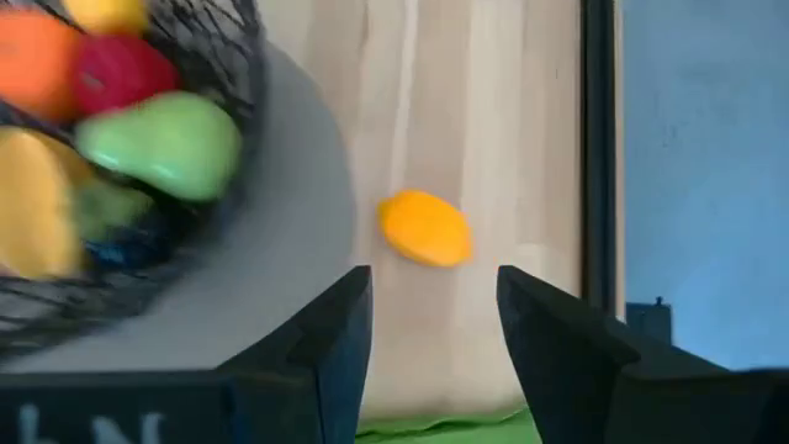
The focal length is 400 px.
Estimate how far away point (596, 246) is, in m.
0.317
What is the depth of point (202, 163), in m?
0.258
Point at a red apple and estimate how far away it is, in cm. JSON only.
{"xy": [125, 73], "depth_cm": 27.3}
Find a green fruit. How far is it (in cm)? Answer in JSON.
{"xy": [165, 142], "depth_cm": 24.8}
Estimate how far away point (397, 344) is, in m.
0.317
